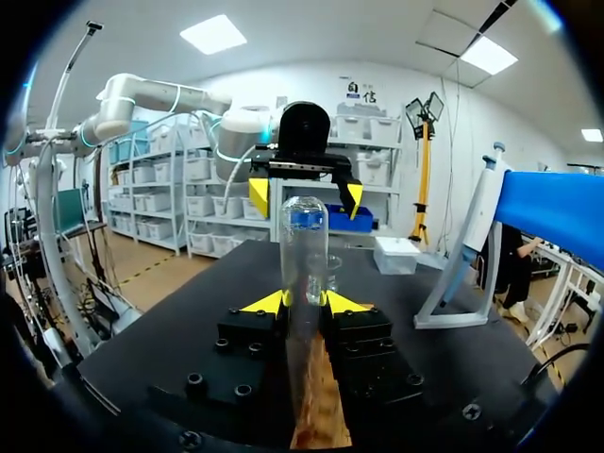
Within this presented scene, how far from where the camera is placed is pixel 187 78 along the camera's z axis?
6.981 ft

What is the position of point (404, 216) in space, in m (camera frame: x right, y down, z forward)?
(1.166, -0.050, 2.167)

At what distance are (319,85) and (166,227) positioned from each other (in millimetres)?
2888

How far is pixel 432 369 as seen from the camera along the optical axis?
0.559 ft

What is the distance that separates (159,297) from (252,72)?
9.551ft

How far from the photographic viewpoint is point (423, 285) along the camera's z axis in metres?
0.403

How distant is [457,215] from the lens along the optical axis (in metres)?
2.016

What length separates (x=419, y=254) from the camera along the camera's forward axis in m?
0.479

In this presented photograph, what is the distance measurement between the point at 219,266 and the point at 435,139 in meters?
2.536

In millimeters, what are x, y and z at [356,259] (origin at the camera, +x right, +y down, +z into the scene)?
(150, 115, 578)

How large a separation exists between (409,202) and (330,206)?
949 mm

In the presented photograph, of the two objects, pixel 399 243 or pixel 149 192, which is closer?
pixel 399 243

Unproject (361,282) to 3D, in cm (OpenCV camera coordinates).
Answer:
(13.0, 14.4, 43.6)

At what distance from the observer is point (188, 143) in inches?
77.32

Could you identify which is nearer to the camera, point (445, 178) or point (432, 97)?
point (432, 97)

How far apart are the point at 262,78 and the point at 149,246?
293.9cm

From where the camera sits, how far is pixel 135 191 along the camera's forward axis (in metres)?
2.505

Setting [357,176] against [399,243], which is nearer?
[399,243]

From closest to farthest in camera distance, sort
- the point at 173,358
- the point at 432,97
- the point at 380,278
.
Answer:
the point at 173,358 → the point at 380,278 → the point at 432,97

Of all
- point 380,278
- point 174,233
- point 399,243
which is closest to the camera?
point 380,278

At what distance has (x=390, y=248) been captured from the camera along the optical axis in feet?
1.564

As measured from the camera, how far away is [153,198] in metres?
2.197

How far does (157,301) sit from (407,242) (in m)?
1.836
